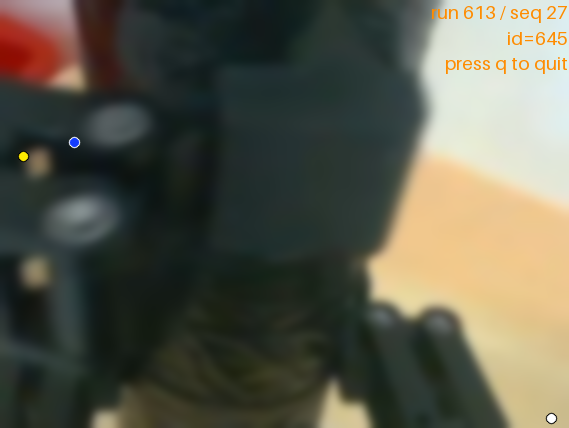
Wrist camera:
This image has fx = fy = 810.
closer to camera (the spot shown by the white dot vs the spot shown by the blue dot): spot shown by the blue dot
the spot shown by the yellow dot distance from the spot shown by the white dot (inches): 12
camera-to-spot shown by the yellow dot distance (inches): 3
